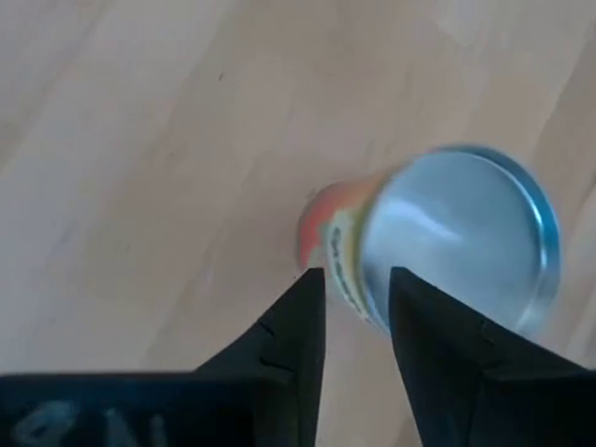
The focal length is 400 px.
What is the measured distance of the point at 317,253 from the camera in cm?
18.8

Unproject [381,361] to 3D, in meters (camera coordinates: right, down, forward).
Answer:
(0.046, 0.075, 0.215)

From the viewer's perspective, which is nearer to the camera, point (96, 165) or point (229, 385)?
point (229, 385)

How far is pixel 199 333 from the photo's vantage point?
0.195m

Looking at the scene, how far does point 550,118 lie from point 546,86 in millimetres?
20

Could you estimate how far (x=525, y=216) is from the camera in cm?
12.2

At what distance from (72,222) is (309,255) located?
0.109 meters

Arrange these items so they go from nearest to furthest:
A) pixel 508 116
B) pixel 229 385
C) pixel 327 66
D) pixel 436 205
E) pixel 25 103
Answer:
pixel 229 385 → pixel 436 205 → pixel 25 103 → pixel 327 66 → pixel 508 116

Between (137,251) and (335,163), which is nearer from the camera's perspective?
(137,251)

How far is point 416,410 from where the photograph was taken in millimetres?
83

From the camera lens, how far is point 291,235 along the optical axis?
0.205 meters

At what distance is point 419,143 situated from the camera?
8.70 inches

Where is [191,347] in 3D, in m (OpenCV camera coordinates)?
(-0.051, 0.059, 0.194)

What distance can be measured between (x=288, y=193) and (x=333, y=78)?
0.215 ft

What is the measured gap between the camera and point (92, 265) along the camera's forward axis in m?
0.185

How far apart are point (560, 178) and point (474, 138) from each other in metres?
0.065

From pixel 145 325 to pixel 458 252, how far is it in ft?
0.473

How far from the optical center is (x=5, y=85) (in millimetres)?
179

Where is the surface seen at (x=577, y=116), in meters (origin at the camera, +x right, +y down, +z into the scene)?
(0.178, -0.068, 0.245)

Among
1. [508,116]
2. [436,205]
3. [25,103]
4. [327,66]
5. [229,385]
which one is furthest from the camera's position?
[508,116]

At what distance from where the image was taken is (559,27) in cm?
24.3

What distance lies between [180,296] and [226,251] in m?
0.030
